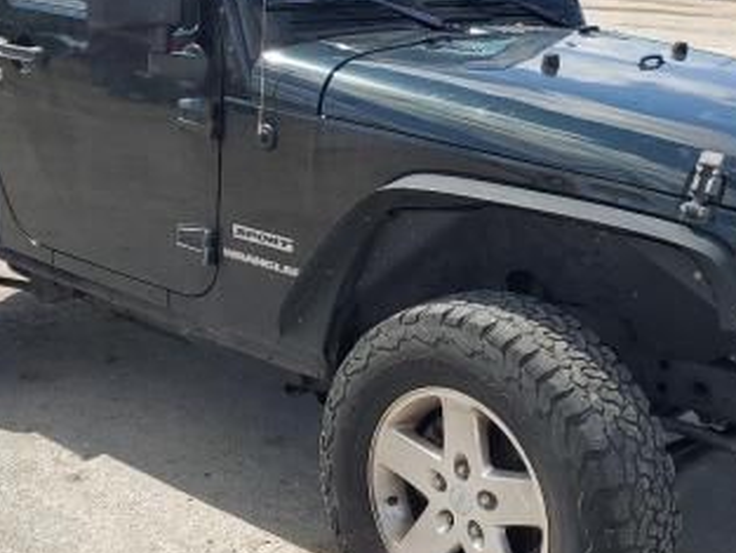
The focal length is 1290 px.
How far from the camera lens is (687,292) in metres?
2.93

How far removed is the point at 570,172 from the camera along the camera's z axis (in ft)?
9.44

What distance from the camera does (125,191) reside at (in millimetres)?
3829

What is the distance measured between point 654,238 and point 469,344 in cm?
47

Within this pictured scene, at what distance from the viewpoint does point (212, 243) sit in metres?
3.60

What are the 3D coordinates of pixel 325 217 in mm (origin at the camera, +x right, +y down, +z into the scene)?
(-108, -151, 3313)

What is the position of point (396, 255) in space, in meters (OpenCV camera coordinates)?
(0.07, -0.05, 3.33)

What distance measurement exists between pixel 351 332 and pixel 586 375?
95cm

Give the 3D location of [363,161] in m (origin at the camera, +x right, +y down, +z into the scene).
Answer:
(-0.01, -0.29, 3.21)

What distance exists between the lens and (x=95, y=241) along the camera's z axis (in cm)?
398

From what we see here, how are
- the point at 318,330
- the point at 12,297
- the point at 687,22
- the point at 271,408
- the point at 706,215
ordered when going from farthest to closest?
the point at 687,22 → the point at 12,297 → the point at 271,408 → the point at 318,330 → the point at 706,215

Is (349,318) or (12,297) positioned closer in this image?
(349,318)

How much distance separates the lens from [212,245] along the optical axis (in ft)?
11.8

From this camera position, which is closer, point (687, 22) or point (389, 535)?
point (389, 535)

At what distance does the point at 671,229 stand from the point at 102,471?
2159mm

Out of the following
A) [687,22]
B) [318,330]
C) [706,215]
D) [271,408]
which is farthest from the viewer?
[687,22]

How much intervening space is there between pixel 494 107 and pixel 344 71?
46cm

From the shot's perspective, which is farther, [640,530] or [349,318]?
[349,318]

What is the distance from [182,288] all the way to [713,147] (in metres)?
1.64

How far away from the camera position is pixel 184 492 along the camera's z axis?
158 inches

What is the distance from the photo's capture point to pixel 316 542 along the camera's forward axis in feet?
12.3

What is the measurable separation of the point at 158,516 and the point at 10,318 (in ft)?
6.33

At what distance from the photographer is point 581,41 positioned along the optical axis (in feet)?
12.7
